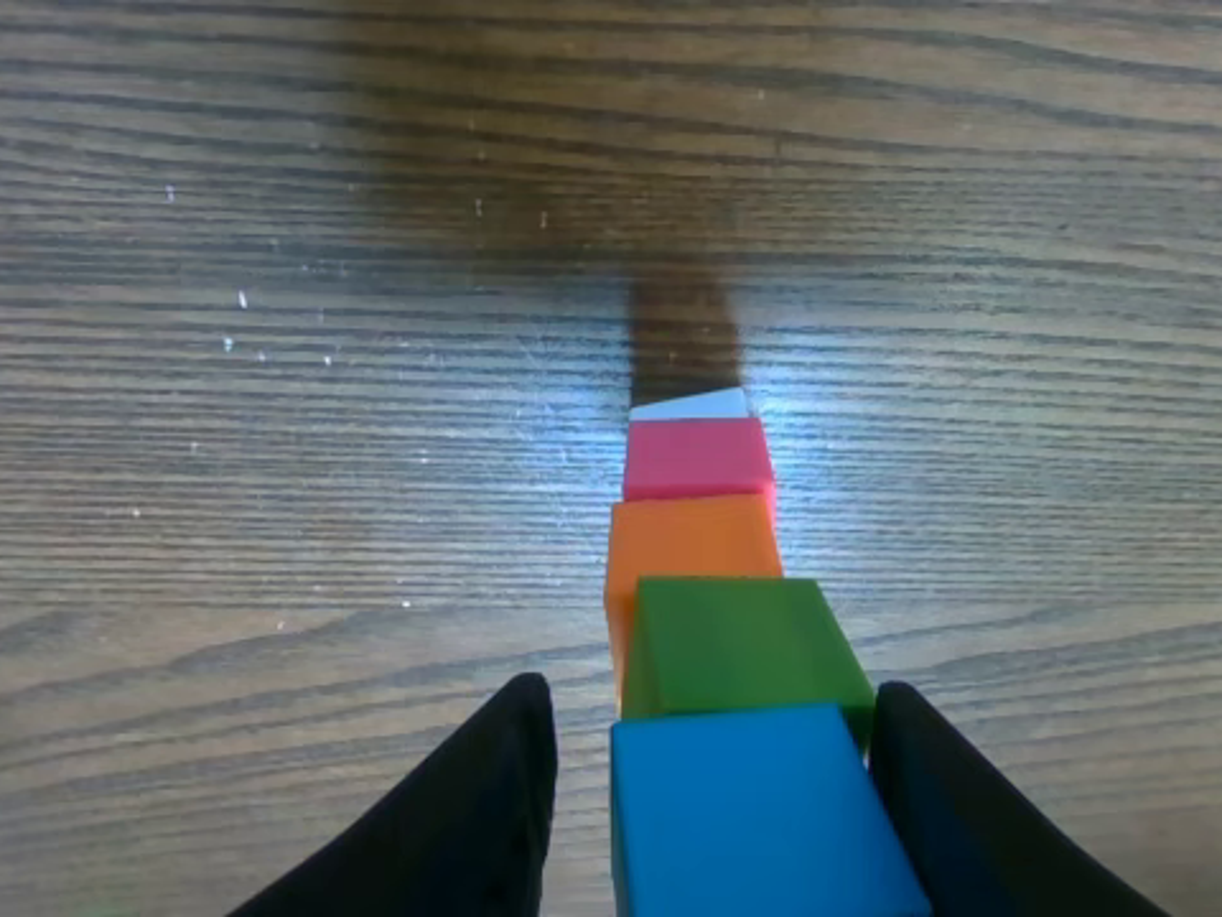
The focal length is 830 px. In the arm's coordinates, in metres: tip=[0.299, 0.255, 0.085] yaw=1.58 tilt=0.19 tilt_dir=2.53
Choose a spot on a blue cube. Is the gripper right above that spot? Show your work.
Blue cube: at (749, 813)
Going straight down, the gripper lands at: (706, 574)
Error right in the image ~ 0.003 m
Error up in the image ~ 0.007 m, after correcting for the viewing angle (in raw pixels, the point is below the landing spot)
Image right, in the arm's axes = (cos(yaw), sin(yaw)) = (cos(1.58), sin(1.58)) = (-0.009, 1.000)
Image up, in the arm's axes = (-sin(yaw), cos(yaw)) = (-1.000, -0.009)
Move = error right * image right + error up * image up = 0.003 * (-0.009, 1.000) + 0.007 * (-1.000, -0.009) = (-0.007, 0.003) m
Goal = tip + move = (0.299, 0.255) + (-0.007, 0.003) = (0.292, 0.258) m
Distance to move = sqrt((-0.007)**2 + 0.003**2) = 0.008 m
Lined up (within 0.02 m)? 0.008 < 0.02, so yes
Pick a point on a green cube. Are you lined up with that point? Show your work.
Green cube: at (742, 645)
Going straight down, the gripper lands at: (706, 574)
Error right in the image ~ 0.004 m
Error up in the image ~ 0.008 m, after correcting for the viewing angle (in raw pixels, the point is below the landing spot)
Image right, in the arm's axes = (cos(yaw), sin(yaw)) = (cos(1.58), sin(1.58)) = (-0.009, 1.000)
Image up, in the arm's axes = (-sin(yaw), cos(yaw)) = (-1.000, -0.009)
Move = error right * image right + error up * image up = 0.004 * (-0.009, 1.000) + 0.008 * (-1.000, -0.009) = (-0.008, 0.004) m
Goal = tip + move = (0.299, 0.255) + (-0.008, 0.004) = (0.291, 0.259) m
Distance to move = sqrt((-0.008)**2 + 0.004**2) = 0.009 m
Lined up (within 0.02 m)? 0.009 < 0.02, so yes
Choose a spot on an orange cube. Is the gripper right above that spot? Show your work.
Orange cube: at (691, 546)
Going straight down, the gripper lands at: (706, 574)
Error right in the image ~ -0.002 m
Error up in the image ~ 0.003 m
Image right, in the arm's axes = (cos(yaw), sin(yaw)) = (cos(1.58), sin(1.58)) = (-0.009, 1.000)
Image up, in the arm's axes = (-sin(yaw), cos(yaw)) = (-1.000, -0.009)
Move = error right * image right + error up * image up = -0.002 * (-0.009, 1.000) + 0.003 * (-1.000, -0.009) = (-0.003, -0.002) m
Goal = tip + move = (0.299, 0.255) + (-0.003, -0.002) = (0.296, 0.253) m
Distance to move = sqrt((-0.003)**2 + (-0.002)**2) = 0.004 m
Lined up (within 0.02 m)? 0.004 < 0.02, so yes
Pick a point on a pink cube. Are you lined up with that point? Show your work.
Pink cube: at (696, 457)
Going straight down, the gripper lands at: (706, 574)
Error right in the image ~ 0.000 m
Error up in the image ~ 0.006 m
Image right, in the arm's axes = (cos(yaw), sin(yaw)) = (cos(1.58), sin(1.58)) = (-0.009, 1.000)
Image up, in the arm's axes = (-sin(yaw), cos(yaw)) = (-1.000, -0.009)
Move = error right * image right + error up * image up = 0.000 * (-0.009, 1.000) + 0.006 * (-1.000, -0.009) = (-0.006, 0.000) m
Goal = tip + move = (0.299, 0.255) + (-0.006, 0.000) = (0.293, 0.255) m
Distance to move = sqrt((-0.006)**2 + 0.000**2) = 0.006 m
Lined up (within 0.02 m)? 0.006 < 0.02, so yes
